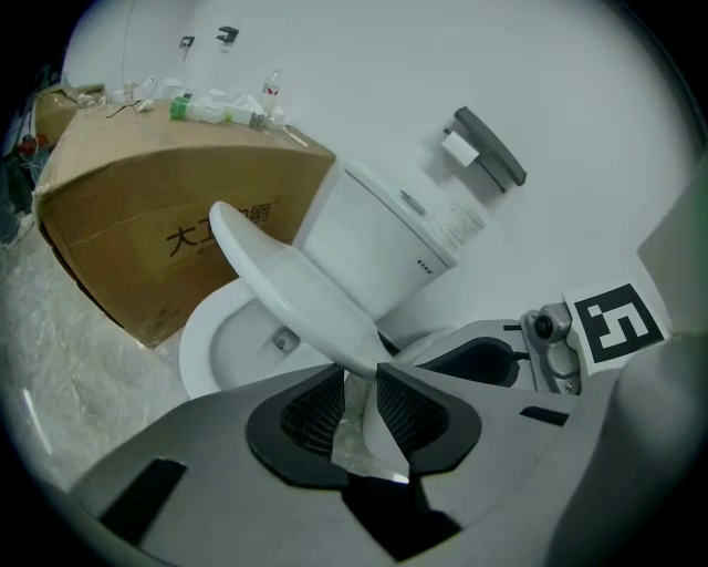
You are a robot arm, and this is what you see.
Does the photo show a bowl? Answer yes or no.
Yes

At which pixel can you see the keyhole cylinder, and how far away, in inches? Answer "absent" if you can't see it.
absent

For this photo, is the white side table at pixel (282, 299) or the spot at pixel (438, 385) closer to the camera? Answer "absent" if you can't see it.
absent

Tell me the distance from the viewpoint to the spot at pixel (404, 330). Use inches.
About 34.6 inches

